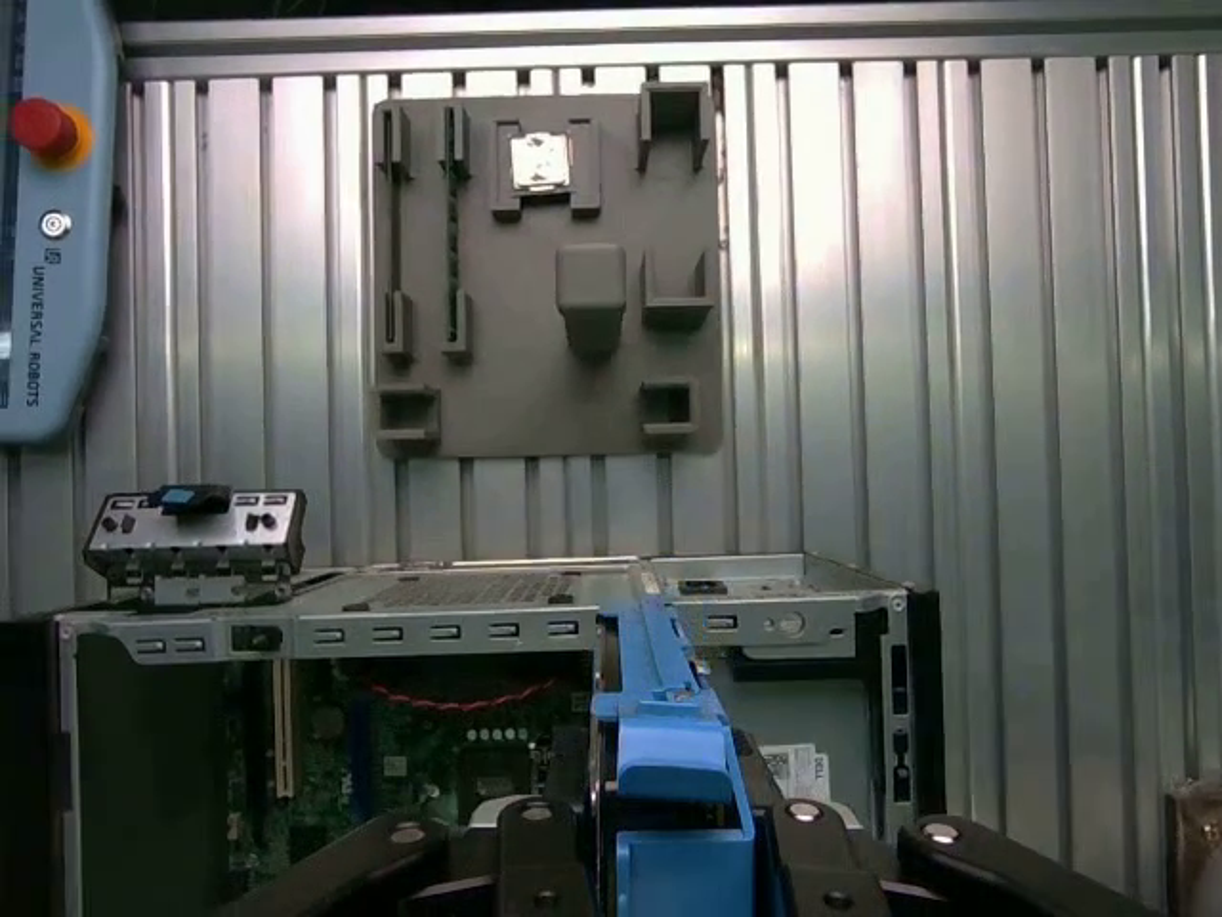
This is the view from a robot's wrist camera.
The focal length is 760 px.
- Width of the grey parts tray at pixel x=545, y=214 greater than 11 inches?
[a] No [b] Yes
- a
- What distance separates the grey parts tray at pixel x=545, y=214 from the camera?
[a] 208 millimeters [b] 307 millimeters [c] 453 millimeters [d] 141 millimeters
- c
